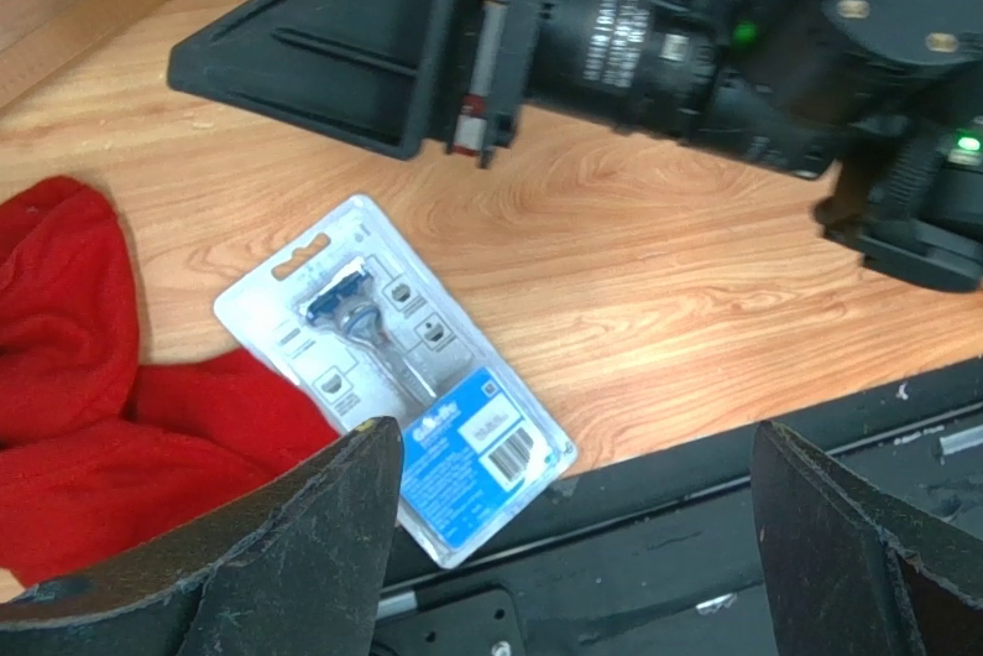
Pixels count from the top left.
From the camera's view, is it false that the blister pack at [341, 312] is to the right of the gripper?
a. no b. yes
-> b
A vertical line starts at the photo's centre and slides sideways. To cross the blister pack before reaching a side edge, which way should it slide, left or right?
a. right b. left
-> b
